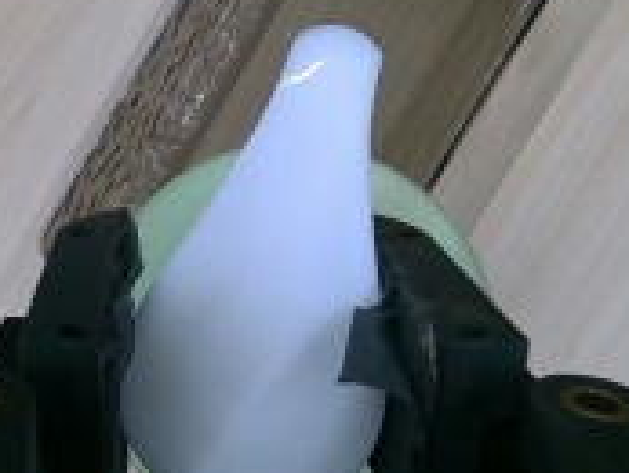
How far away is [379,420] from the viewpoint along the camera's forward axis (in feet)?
0.33

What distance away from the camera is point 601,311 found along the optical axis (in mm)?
450

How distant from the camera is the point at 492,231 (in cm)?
45.4

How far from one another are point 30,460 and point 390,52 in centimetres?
42.1

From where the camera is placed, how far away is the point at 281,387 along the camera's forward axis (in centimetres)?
9.5

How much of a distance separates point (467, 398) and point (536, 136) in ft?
1.29

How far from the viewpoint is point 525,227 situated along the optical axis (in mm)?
453

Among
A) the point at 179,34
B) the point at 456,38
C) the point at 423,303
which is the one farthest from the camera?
the point at 456,38

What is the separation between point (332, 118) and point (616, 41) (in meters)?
0.40

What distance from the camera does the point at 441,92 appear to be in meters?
0.46

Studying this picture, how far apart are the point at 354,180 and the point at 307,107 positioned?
0.035ft

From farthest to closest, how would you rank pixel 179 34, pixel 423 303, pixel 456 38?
pixel 456 38
pixel 179 34
pixel 423 303

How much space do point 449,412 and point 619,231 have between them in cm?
39.6

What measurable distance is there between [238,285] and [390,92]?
376 millimetres

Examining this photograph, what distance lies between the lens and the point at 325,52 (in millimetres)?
101

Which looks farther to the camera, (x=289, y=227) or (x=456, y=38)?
(x=456, y=38)

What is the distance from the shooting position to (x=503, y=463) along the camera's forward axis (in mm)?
86

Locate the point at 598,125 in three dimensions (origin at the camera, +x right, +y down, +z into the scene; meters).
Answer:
(0.147, -0.059, 0.455)

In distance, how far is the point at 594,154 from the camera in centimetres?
45.4

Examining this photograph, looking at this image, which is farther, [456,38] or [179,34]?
[456,38]

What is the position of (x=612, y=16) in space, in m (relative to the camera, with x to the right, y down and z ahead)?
(0.156, -0.118, 0.458)

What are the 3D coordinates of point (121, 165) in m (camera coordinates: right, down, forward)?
(-0.108, -0.040, 0.431)
